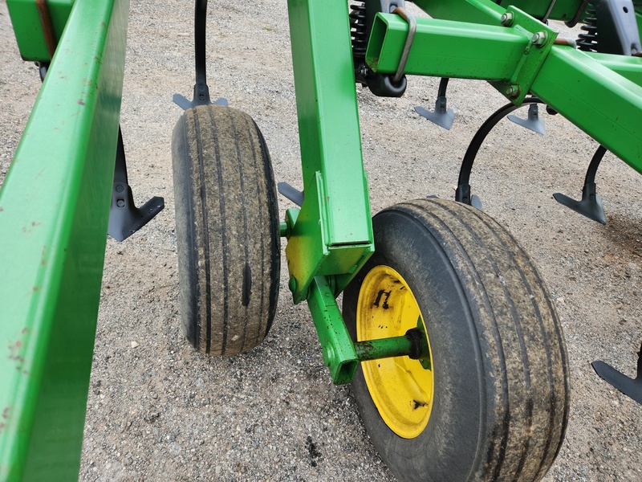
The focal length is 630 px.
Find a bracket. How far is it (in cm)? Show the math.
Location: (529, 54)
Edge pixels: (518, 104), (532, 17)
Apparent span = √((532 - 518)² + (104 - 17)²) = 88 px
Real span ≈ 24.3 cm
Depth = focal length · real span / apparent span = 630 · 24.3 / 88 = 174.0 cm
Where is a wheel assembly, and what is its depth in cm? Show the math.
Location: (225, 230)
Edge pixels: (217, 107), (232, 353)
Apparent span = √((232 - 217)² + (353 - 107)²) = 246 px
Real span ≈ 67.3 cm
Depth = focal length · real span / apparent span = 630 · 67.3 / 246 = 172.4 cm
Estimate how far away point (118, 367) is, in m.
2.110
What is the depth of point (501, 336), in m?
1.432
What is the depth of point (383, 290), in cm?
189.5
